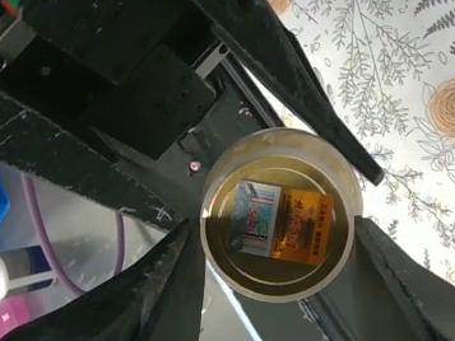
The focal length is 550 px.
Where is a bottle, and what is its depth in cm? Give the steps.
Position in the image: (10, 272)
Edges: (0, 253), (12, 294)
Size in the image = sqrt((12 - 0)^2 + (294 - 253)^2) = 43 px
Physical size ≈ 4.5 cm
Depth = focal length * physical size / size in the image = 550 * 4.5 / 43 = 57.6 cm
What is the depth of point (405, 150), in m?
0.40
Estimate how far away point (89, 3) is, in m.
0.16
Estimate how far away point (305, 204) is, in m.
0.14
